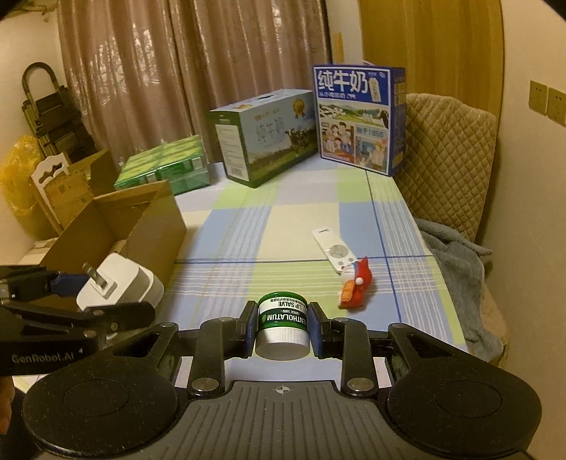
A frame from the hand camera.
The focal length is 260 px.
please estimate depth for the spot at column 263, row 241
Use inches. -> 19.4 in
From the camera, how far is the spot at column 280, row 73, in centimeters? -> 125.4 cm
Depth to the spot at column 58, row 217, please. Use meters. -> 1.113 m
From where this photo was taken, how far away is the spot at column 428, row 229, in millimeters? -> 752 mm
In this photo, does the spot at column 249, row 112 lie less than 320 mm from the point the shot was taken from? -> nope
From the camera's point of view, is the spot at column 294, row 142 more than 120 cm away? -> nope
